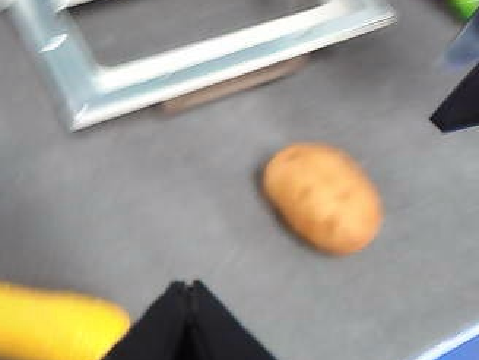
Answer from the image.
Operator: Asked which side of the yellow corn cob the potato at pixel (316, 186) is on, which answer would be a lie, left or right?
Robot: Left.
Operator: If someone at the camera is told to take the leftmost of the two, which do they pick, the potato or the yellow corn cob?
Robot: The yellow corn cob.
